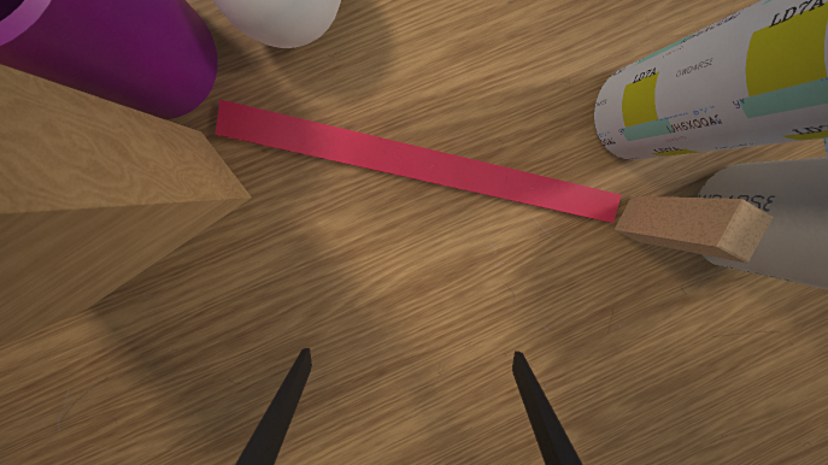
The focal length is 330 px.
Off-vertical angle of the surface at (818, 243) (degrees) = 0
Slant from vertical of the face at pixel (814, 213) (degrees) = 0
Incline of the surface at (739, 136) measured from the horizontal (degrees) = 90
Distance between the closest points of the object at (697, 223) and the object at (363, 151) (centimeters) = 0.6
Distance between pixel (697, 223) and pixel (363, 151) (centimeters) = 16.7
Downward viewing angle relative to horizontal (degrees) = 80
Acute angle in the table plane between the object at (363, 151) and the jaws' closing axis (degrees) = 11
